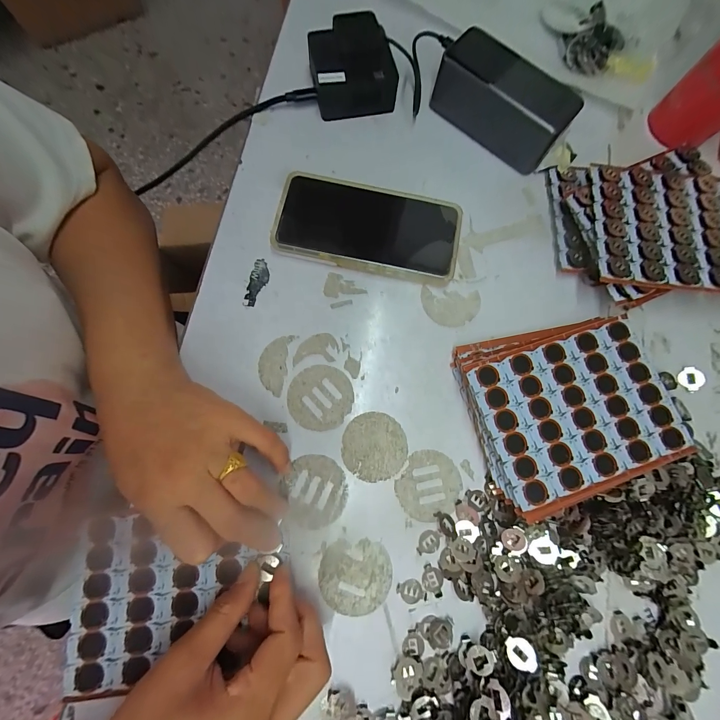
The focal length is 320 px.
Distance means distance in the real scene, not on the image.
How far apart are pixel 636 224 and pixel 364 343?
26.4cm

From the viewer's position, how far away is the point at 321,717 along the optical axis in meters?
0.219

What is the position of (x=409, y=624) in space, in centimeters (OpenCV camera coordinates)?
(3.7, 19.6, 23.6)

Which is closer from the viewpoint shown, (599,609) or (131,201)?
(599,609)

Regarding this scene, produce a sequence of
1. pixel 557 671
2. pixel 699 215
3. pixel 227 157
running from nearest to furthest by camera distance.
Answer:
1. pixel 557 671
2. pixel 699 215
3. pixel 227 157

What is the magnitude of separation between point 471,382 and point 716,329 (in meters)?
0.265

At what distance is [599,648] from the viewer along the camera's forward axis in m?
0.238

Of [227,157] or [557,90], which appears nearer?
[557,90]

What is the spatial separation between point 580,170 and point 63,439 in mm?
494

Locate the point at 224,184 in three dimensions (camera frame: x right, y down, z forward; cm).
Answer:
(-50.1, -64.9, 117.5)

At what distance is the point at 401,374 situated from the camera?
0.905 feet

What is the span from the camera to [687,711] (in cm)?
23.0

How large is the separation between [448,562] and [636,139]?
48.8 centimetres

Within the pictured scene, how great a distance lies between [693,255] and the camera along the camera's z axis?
0.905 feet

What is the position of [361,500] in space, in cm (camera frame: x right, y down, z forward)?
(0.1, 11.2, 25.2)

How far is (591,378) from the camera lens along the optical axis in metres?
0.258

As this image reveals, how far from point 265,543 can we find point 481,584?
0.163 m

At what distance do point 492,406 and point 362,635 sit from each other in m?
0.194

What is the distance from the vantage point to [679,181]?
0.297 m

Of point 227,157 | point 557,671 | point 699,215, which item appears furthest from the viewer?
point 227,157

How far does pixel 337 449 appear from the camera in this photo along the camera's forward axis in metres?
0.260

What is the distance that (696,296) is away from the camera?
1.026ft

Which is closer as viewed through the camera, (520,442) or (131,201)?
(520,442)
